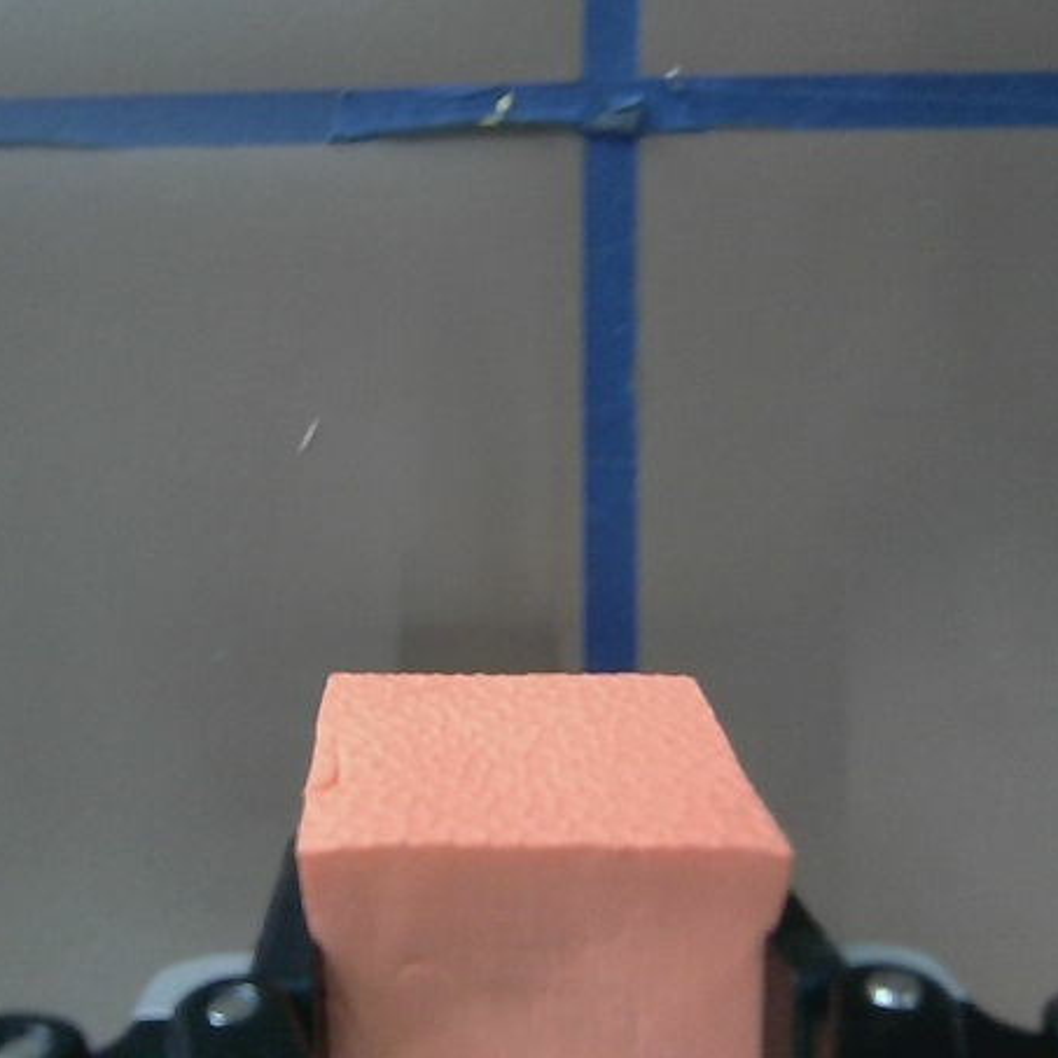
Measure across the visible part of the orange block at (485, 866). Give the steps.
Physical span ≈ 5.1 cm
Endpoints: (300, 866), (790, 866)
Apparent span = 790 - 300 = 490 px
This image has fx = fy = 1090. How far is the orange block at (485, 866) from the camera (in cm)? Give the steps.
Distance = focal length × physical span / apparent span = 1090 × 5.1 / 490 = 11.3 cm
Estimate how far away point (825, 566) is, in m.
0.197
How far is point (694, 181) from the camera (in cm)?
19.6
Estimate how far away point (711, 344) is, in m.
0.197
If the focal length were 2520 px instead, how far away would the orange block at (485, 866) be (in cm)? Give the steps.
Distance = focal length × physical span / apparent span = 2520 × 5.1 / 490 = 26.2 cm
